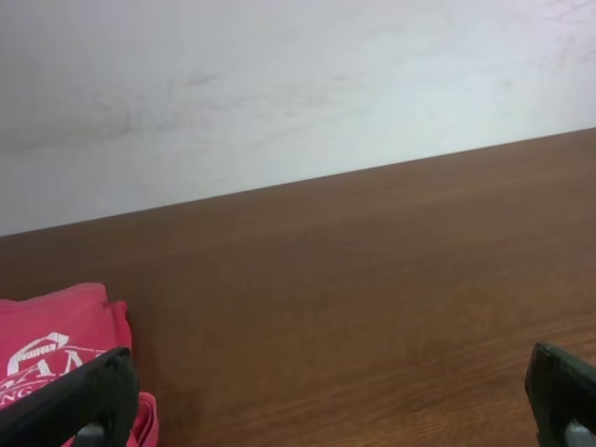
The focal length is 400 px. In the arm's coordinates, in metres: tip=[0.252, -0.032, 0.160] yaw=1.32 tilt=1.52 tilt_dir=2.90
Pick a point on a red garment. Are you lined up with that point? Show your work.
Red garment: pixel (13, 343)
Where the gripper would land if lowered vertically: below the picture
Gap right in the picture ≈ -0.257 m
Gap up in the picture ≈ 0.150 m
Picture right, in the arm's axes = (cos(yaw), sin(yaw)) = (cos(1.32), sin(1.32)) = (0.248, 0.969)
Picture up, in the arm's axes = (-sin(yaw), cos(yaw)) = (-0.969, 0.248)
Move = gap right * picture right + gap up * picture up = -0.257 * (0.248, 0.969) + 0.150 * (-0.969, 0.248) = (-0.209, -0.212) m
New position = tip + move = (0.252, -0.032) + (-0.209, -0.212) = (0.043, -0.244) m
Length of the move = sqrt((-0.209)^2 + (-0.212)^2) = 0.298 m
Lined up (within 0.02 m)? 0.298 >= 0.02, so no
